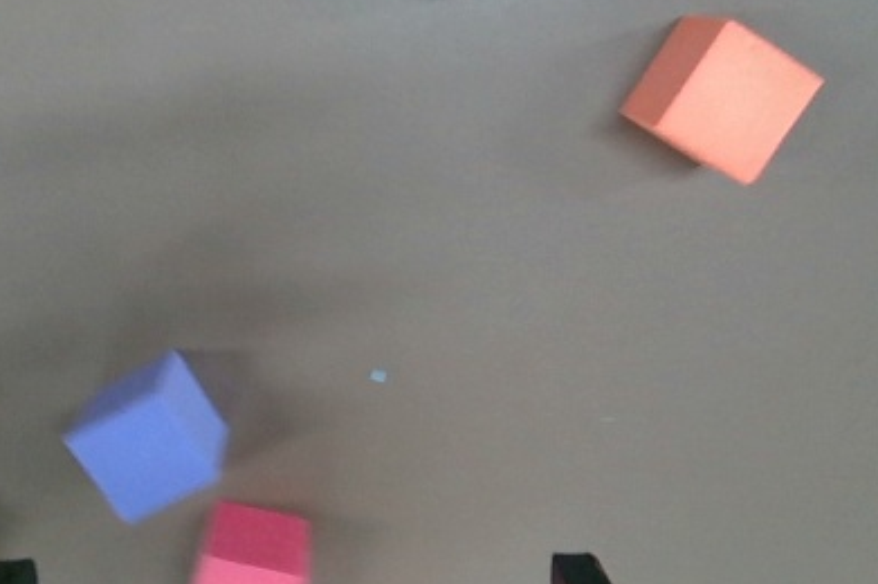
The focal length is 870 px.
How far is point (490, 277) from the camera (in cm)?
51.3
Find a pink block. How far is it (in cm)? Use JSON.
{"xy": [250, 578], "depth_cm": 50.0}
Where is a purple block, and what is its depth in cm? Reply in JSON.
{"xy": [151, 441], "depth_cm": 47.1}
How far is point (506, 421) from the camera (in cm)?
54.0
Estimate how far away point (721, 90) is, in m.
0.427
